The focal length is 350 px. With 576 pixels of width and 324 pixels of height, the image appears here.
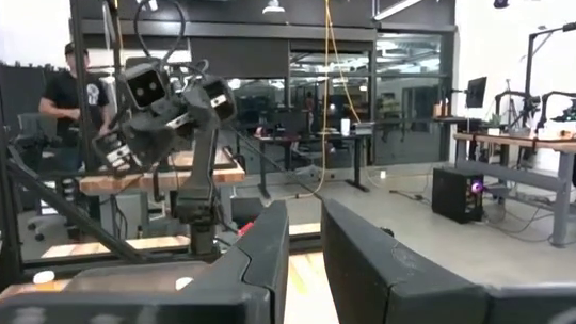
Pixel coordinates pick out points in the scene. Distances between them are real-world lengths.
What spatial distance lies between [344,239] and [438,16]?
5166mm

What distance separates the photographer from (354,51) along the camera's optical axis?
3.975m

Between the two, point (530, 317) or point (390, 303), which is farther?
point (390, 303)

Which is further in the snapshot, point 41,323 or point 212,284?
point 212,284

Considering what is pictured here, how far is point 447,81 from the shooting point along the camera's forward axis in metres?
4.408

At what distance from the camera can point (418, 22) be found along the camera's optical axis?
4.360 metres

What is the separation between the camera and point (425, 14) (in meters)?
4.396

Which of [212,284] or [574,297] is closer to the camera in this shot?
[574,297]

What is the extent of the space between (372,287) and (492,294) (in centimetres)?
3.2

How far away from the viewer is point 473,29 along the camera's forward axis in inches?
171.90

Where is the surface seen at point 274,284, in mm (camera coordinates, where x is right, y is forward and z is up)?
(-2, 61, -21)

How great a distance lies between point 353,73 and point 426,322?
4.057 metres

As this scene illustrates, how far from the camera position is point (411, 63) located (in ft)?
13.862

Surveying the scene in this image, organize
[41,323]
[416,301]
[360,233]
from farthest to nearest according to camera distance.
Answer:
[360,233] → [416,301] → [41,323]

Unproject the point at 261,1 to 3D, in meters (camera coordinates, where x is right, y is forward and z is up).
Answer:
(-0.263, 3.441, 1.600)

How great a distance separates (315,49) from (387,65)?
0.952m

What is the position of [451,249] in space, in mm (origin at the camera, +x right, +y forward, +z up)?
(1003, 2163, -540)

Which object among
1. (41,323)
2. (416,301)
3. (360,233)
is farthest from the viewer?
(360,233)

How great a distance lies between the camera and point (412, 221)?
255.7cm

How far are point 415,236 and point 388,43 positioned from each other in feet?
8.677

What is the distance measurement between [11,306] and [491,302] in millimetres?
48

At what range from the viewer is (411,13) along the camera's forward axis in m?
4.314

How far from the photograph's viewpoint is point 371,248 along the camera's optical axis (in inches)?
2.88
